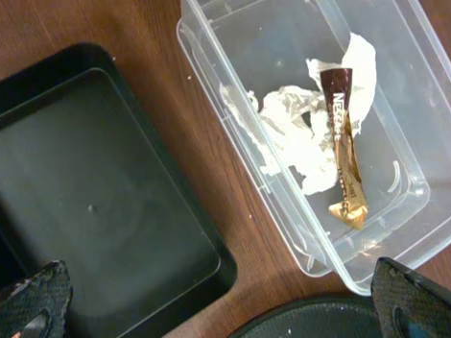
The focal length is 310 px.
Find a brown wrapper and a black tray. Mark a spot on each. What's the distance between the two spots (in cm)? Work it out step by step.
Brown wrapper: at (350, 209), depth ≈ 33.7 cm
Black tray: at (52, 178), depth ≈ 30.9 cm
Offset across the image ≈ 31.0 cm
Depth offset = 33.7 - 30.9 = 2.8 cm
Distance = √(offset across the image² + depth offset²) = √(31.0² + 2.8²) = 31.1 cm
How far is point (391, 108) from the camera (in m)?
0.37
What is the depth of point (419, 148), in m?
0.36
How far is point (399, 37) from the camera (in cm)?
31.1
